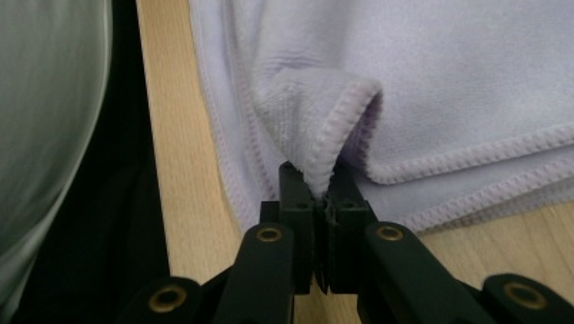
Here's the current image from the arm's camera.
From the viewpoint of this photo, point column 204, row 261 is 5 in away.
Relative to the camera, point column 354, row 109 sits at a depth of 3 in.
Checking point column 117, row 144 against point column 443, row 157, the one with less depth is point column 443, row 157.
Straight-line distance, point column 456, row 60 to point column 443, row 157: 2 in.
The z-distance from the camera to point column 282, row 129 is 4 in.
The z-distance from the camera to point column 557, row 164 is 4 in.
